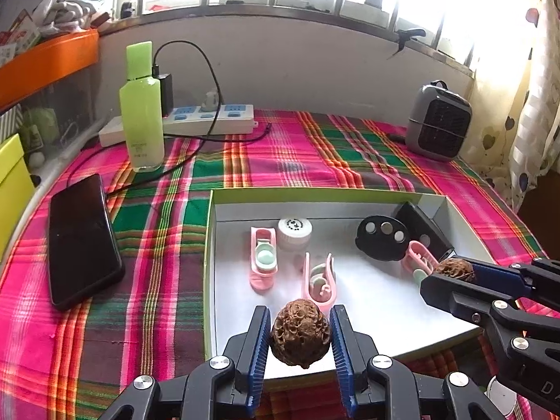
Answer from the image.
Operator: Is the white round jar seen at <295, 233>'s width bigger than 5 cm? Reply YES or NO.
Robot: NO
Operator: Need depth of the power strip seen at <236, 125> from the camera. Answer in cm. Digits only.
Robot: 33.6
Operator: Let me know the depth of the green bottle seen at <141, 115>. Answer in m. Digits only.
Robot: 0.210
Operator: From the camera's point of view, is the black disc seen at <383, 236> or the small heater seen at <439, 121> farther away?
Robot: small heater
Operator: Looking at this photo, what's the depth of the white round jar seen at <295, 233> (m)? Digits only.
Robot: 0.193
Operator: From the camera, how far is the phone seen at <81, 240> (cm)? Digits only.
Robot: 16.6
